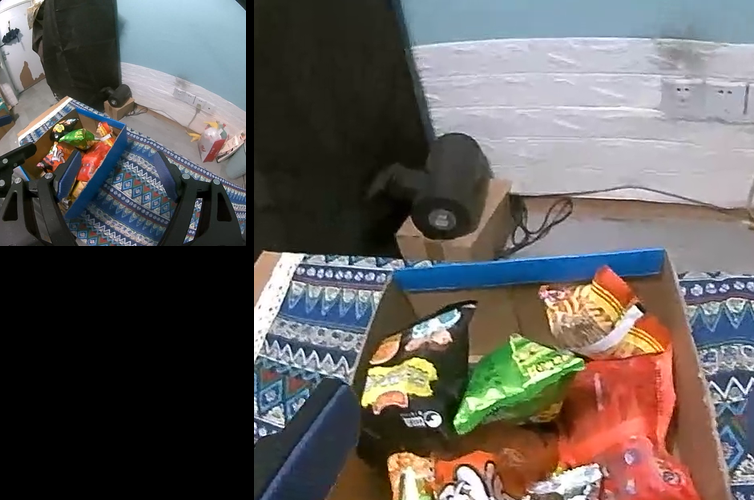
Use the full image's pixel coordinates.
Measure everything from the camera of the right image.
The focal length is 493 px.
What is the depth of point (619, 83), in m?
0.923
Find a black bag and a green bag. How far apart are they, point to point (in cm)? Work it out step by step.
Black bag: at (414, 385), depth ≈ 28.2 cm
Green bag: at (518, 385), depth ≈ 28.0 cm
Gap across the image ≈ 6.4 cm
Depth gap = 28.2 - 28.0 = 0.2 cm
Distance = sqrt(gap across the image^2 + depth gap^2) = sqrt(6.4^2 + 0.2^2) = 6.4 cm
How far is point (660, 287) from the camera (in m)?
0.384
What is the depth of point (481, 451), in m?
0.265
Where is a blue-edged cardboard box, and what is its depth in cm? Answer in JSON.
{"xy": [705, 427], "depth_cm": 25.9}
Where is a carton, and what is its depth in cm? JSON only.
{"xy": [491, 224], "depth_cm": 102.4}
